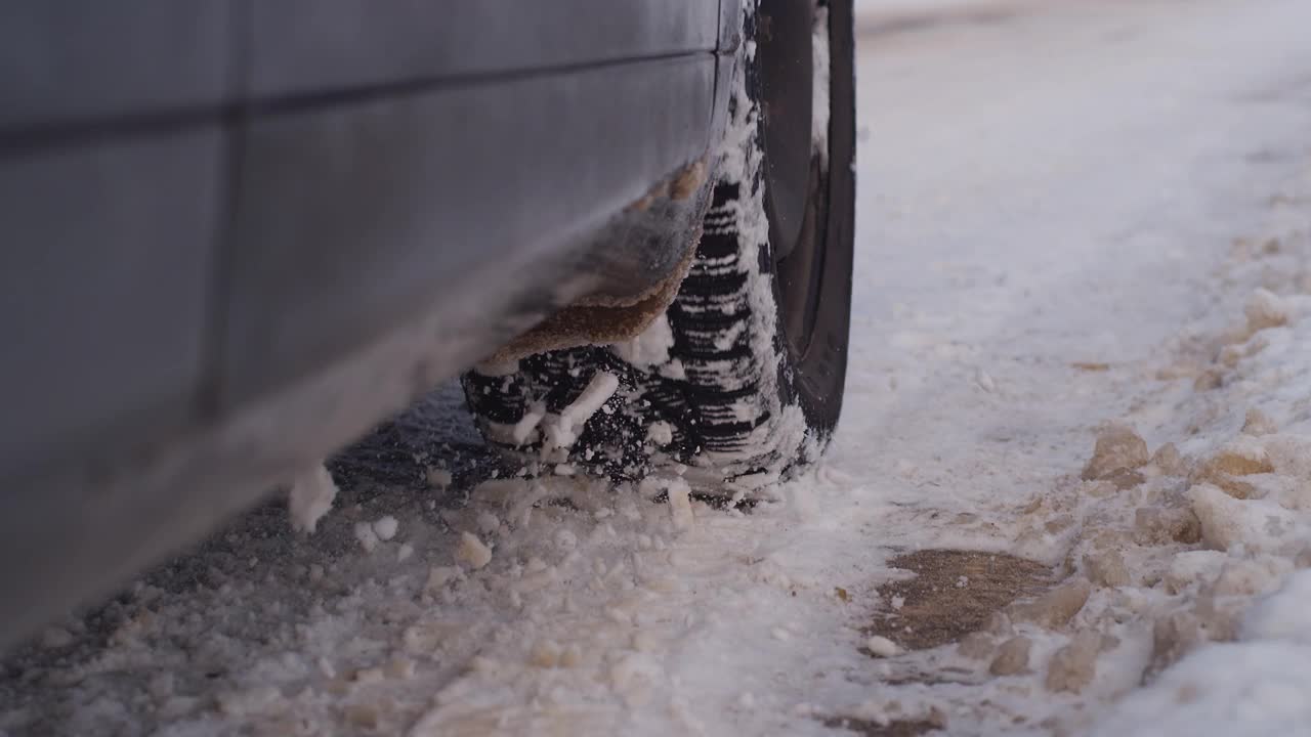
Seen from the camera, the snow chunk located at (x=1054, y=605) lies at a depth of 117.7 centimeters.
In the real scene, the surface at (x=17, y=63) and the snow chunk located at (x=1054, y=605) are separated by 74.2 centimeters, point to point.
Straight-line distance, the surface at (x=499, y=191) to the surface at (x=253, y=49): 15.7 centimeters.
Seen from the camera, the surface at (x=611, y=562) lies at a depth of 130.5 centimeters.
